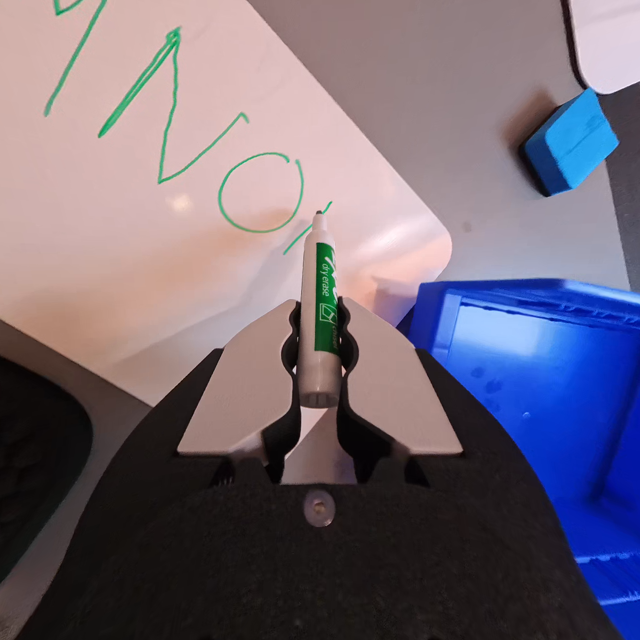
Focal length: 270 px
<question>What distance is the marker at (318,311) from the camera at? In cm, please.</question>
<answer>11.2 centimetres.</answer>
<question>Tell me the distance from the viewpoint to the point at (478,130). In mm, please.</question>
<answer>196 millimetres.</answer>
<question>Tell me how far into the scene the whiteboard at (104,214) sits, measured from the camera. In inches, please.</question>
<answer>6.2 inches.</answer>
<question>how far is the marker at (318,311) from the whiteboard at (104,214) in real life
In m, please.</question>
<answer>0.145 metres.</answer>
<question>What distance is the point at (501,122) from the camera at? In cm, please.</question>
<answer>19.8 centimetres.</answer>
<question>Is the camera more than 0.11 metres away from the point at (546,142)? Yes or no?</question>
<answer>Yes.</answer>
